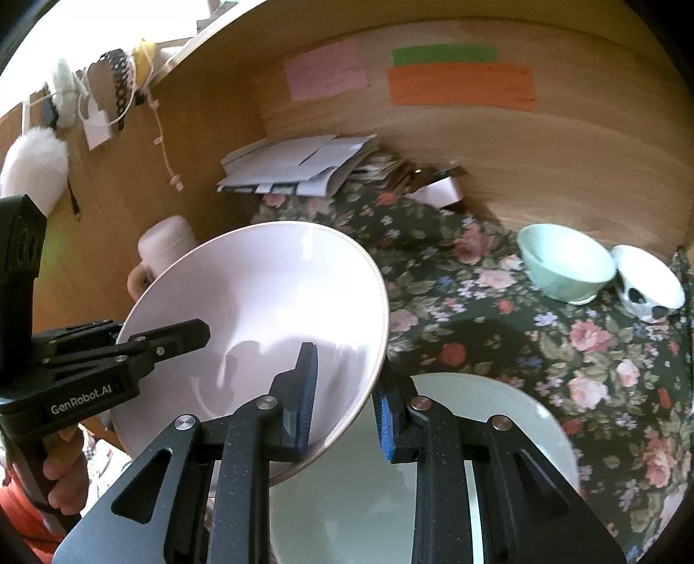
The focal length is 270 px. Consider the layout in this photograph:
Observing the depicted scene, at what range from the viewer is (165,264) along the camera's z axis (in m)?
0.29

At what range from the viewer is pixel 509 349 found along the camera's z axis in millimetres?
214

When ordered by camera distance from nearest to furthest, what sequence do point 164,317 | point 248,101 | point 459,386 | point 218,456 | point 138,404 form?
point 218,456 → point 138,404 → point 164,317 → point 459,386 → point 248,101

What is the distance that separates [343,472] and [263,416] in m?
0.14

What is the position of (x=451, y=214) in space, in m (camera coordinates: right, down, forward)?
(0.138, -0.091, 0.303)

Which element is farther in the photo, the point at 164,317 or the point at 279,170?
the point at 279,170

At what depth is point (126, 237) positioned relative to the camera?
282mm

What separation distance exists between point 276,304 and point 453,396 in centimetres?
14.1

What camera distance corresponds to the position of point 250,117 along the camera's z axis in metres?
0.41

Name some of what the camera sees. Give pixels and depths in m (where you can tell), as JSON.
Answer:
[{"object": "green bowl", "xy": [564, 265], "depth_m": 0.278}, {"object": "pale plate", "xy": [526, 425]}, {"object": "floral cloth", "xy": [542, 347], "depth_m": 0.205}, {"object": "white bowl", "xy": [649, 282]}]

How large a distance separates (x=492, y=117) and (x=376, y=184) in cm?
19.1

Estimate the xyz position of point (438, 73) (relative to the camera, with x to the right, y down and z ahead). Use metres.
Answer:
(0.131, -0.285, 0.253)

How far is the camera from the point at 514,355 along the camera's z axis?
0.21 metres

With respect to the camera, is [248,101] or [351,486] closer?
[351,486]

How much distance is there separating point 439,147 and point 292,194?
22.1cm

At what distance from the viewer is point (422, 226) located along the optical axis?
308mm

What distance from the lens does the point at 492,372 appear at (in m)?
0.20

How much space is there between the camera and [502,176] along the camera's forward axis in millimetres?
304
